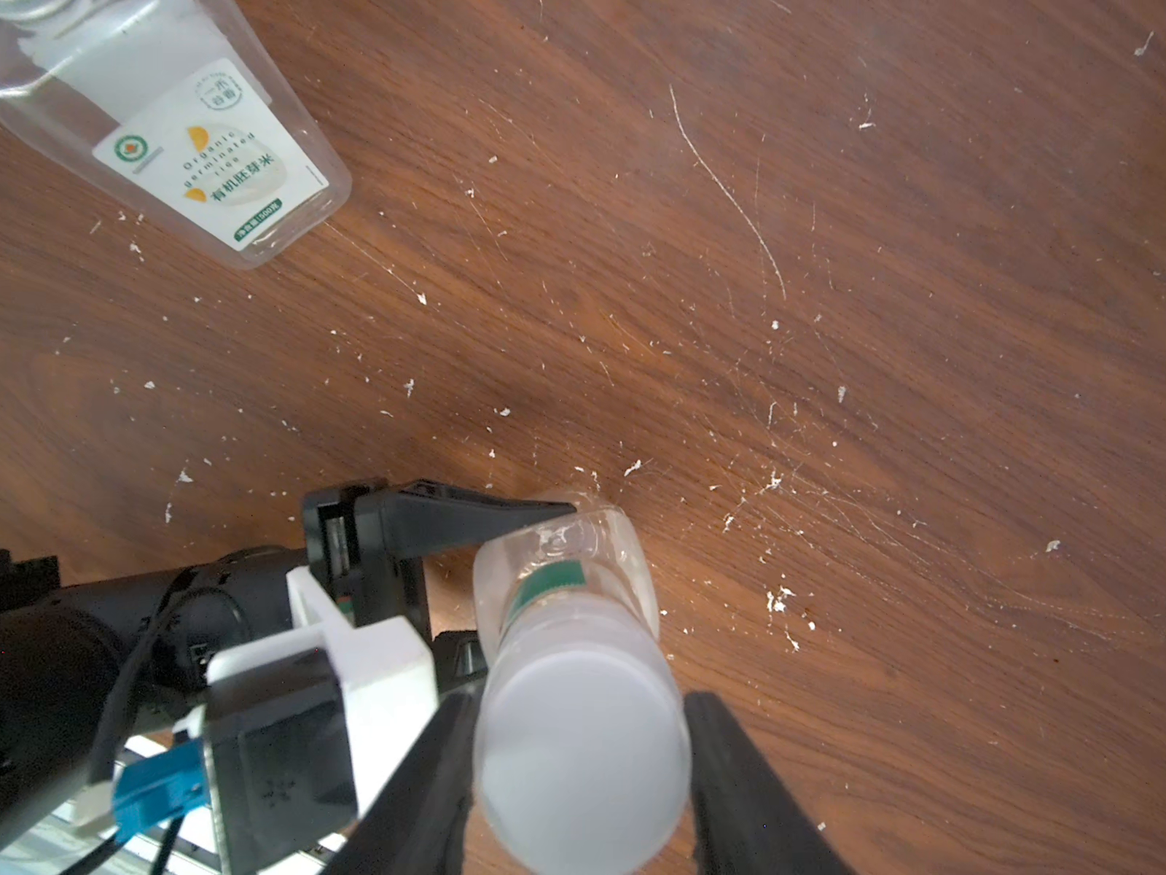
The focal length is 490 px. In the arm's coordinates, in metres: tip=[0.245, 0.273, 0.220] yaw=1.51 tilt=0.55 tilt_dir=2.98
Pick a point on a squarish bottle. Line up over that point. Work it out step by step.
Squarish bottle: pixel (581, 745)
Where the gripper would land: (563, 720)
Gap right in the image ≈ 0.002 m
Gap up in the image ≈ 0.002 m
Image right, in the arm's axes = (cos(yaw), sin(yaw)) = (cos(1.51), sin(1.51)) = (0.061, 0.998)
Image up, in the arm's axes = (-sin(yaw), cos(yaw)) = (-0.998, 0.061)
Move = gap right · image right + gap up · image up = 0.002 · (0.061, 0.998) + 0.002 · (-0.998, 0.061) = (-0.002, 0.002) m
Goal = tip + move = (0.245, 0.273) + (-0.002, 0.002) = (0.243, 0.275) m
Distance to move = √((-0.002)² + 0.002²) = 0.003 m
Lined up before the move (within 0.02 m)? 0.003 < 0.02, so yes
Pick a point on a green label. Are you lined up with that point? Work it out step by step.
Green label: pixel (275, 205)
Where the gripper would land: (563, 720)
Gap right in the image ≈ -0.140 m
Gap up in the image ≈ 0.174 m
Image right, in the arm's axes = (cos(yaw), sin(yaw)) = (cos(1.51), sin(1.51)) = (0.061, 0.998)
Image up, in the arm's axes = (-sin(yaw), cos(yaw)) = (-0.998, 0.061)
Move = gap right · image right + gap up · image up = -0.140 · (0.061, 0.998) + 0.174 · (-0.998, 0.061) = (-0.182, -0.129) m
Goal = tip + move = (0.245, 0.273) + (-0.182, -0.129) = (0.063, 0.144) m
Distance to move = √((-0.182)² + (-0.129)²) = 0.223 m
Lined up (within 0.02 m)? 0.223 ≥ 0.02, so no
